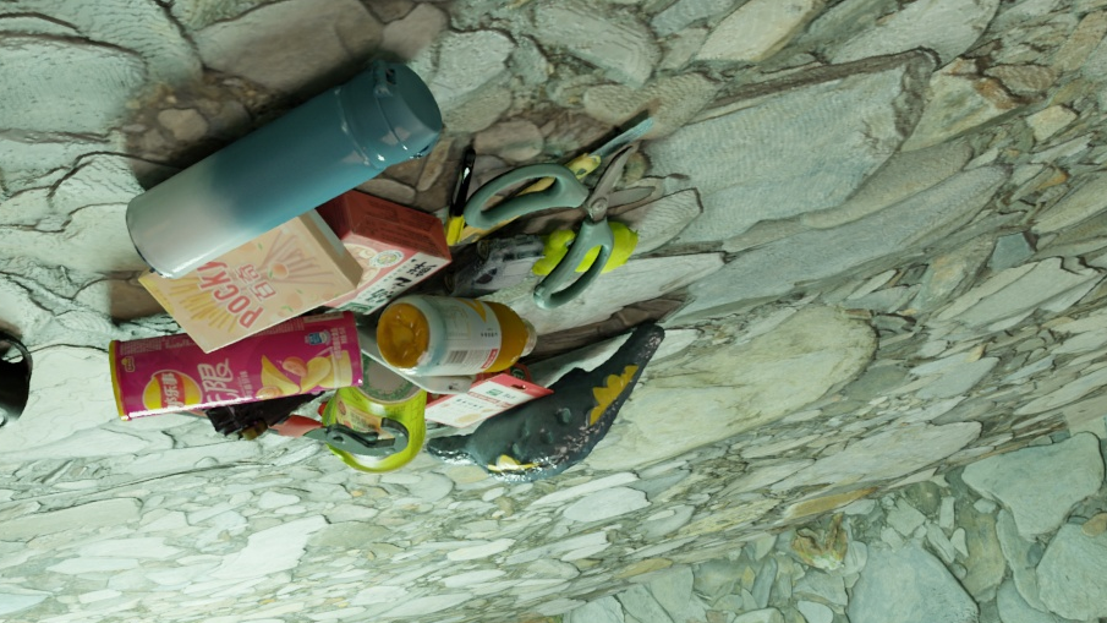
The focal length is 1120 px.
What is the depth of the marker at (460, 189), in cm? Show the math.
Opposite edges: (465, 149), (458, 245)
True size parallel to the image plane ≈ 7.5 cm
Size in pixels = √((465 − 458)² + (245 − 149)²) = 96 px
Depth = focal length × true size ÷ size in pixels = 1120 × 7.5 ÷ 96 = 87.5 cm
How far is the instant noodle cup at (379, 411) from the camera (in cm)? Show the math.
Opposite edges: (410, 382), (341, 461)
True size parallel to the image plane ≈ 10.5 cm
Size in pixels = √((410 − 341)² + (461 − 382)²) = 105 px
Depth = focal length × true size ÷ size in pixels = 1120 × 10.5 ÷ 105 = 112.0 cm
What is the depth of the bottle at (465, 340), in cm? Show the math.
Opposite edges: (375, 330), (535, 342)
True size parallel to the image plane ≈ 14.1 cm
Size in pixels = √((535 − 375)² + (342 − 330)²) = 160 px
Depth = focal length × true size ÷ size in pixels = 1120 × 14.1 ÷ 160 = 98.7 cm
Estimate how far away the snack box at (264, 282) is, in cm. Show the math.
Opposite edges: (169, 314), (346, 247)
True size parallel to the image plane ≈ 14.2 cm
Size in pixels = √((346 − 169)² + (314 − 247)²) = 189 px
Depth = focal length × true size ÷ size in pixels = 1120 × 14.2 ÷ 189 = 84.1 cm
